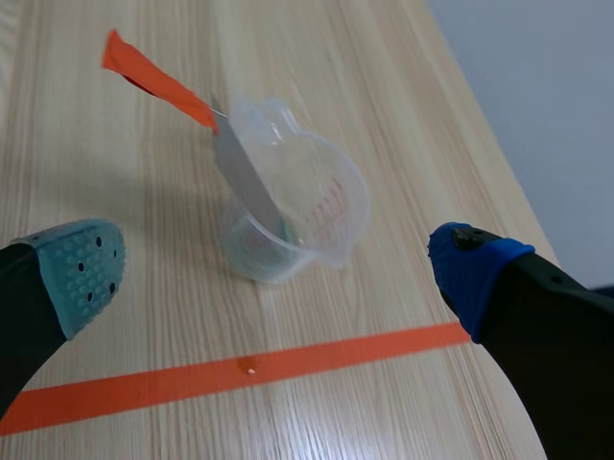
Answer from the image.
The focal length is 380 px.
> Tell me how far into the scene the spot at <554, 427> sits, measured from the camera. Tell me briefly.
72 mm or so.
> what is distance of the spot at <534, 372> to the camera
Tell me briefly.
I'd say 76 mm.
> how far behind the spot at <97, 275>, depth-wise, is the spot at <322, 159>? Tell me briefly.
The spot at <322, 159> is farther by 170 mm.
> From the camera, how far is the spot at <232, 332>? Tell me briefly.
Depth: 262 mm.
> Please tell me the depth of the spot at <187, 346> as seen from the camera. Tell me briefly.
Maybe 246 mm.
